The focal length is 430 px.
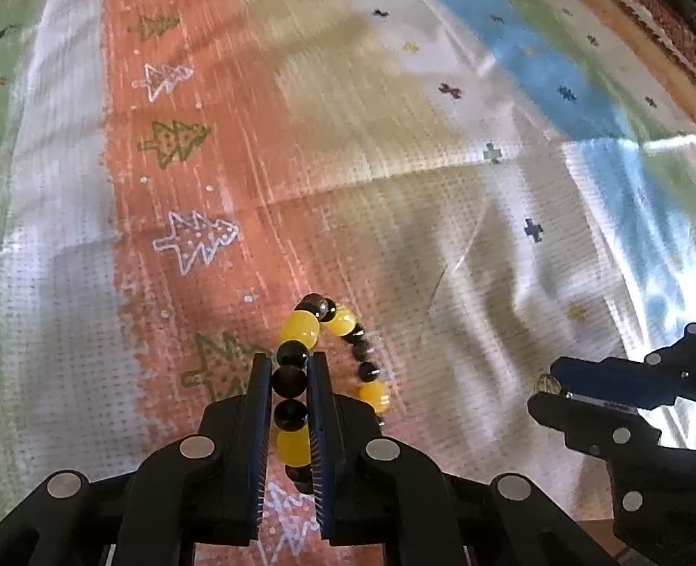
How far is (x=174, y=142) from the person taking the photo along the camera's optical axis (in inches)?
8.76

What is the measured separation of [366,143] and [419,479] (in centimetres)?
21.2

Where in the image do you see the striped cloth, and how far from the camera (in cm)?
(3,153), 19.3 cm

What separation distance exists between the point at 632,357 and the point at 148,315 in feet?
0.899

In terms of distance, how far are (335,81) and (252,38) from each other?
0.077m

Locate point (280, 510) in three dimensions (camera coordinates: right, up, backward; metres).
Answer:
(-0.025, -0.093, -0.156)

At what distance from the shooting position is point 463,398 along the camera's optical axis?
0.195 meters

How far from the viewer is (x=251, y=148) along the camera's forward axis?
0.756 feet

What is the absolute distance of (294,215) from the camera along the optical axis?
218mm

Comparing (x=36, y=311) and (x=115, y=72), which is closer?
(x=36, y=311)

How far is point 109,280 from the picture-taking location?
0.181 metres

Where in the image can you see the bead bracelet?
(330, 362)

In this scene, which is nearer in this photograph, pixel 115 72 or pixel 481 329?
pixel 481 329

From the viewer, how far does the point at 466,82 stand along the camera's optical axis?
294 millimetres

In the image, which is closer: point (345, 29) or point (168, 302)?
point (168, 302)

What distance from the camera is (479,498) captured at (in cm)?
7.1

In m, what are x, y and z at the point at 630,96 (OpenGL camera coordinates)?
(0.330, 0.202, -0.375)

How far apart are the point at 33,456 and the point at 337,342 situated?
0.146 m

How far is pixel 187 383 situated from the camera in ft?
0.560
